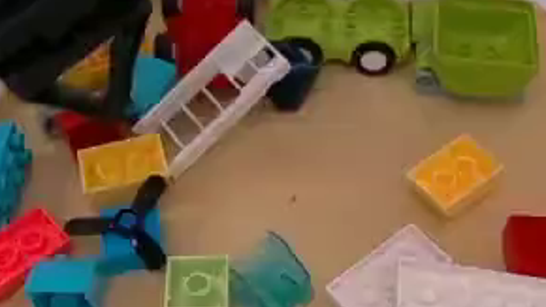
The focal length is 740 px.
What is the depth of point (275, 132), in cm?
46.8
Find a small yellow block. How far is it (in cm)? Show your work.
Location: (456, 174)
Edge pixels: (438, 150), (476, 200)
Apparent size = √((476 − 438)² + (200 − 150)²) = 63 px
True size ≈ 3.6 cm
Depth = focal length × true size / apparent size = 740 × 3.6 / 63 = 42.3 cm
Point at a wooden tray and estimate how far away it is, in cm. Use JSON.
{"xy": [315, 174], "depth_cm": 44.9}
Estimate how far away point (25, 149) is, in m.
0.45
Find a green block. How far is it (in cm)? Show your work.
Location: (196, 279)
Edge pixels: (166, 290), (228, 290)
Apparent size = 228 − 166 = 62 px
True size ≈ 3.2 cm
Depth = focal length × true size / apparent size = 740 × 3.2 / 62 = 38.2 cm
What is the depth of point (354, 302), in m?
0.39
